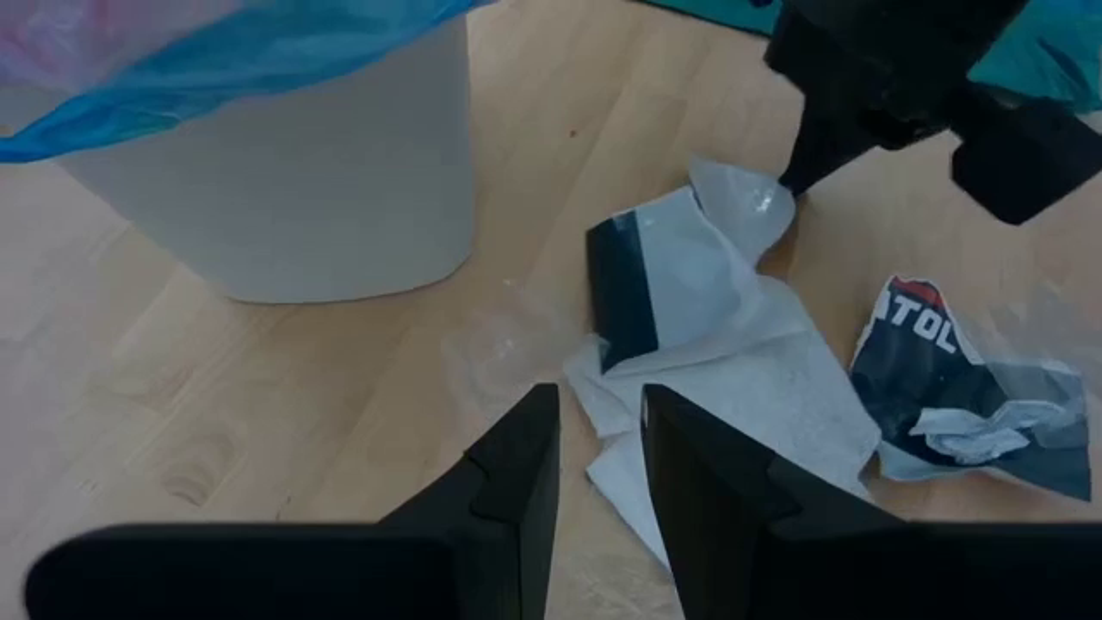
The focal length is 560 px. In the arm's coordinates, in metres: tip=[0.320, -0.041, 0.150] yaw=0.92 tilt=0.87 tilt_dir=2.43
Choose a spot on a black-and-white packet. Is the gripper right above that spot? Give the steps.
Black-and-white packet: at (939, 372)
Spot straight below the gripper: (555, 531)
Gap right in the picture ≈ 0.178 m
Gap up in the picture ≈ 0.067 m
Picture right, in the arm's axes = (cos(yaw), sin(yaw)) = (cos(0.92), sin(0.92)) = (0.606, 0.796)
Picture up, in the arm's axes = (-sin(yaw), cos(yaw)) = (-0.796, 0.606)
Move = gap right × picture right + gap up × picture up = 0.178 × (0.606, 0.796) + 0.067 × (-0.796, 0.606) = (0.055, 0.182) m
New position = tip + move = (0.320, -0.041) + (0.055, 0.182) = (0.375, 0.141) m
Length of the move = √(0.055² + 0.182²) = 0.190 m
Lined up (within 0.02 m)? 0.190 ≥ 0.02, so no
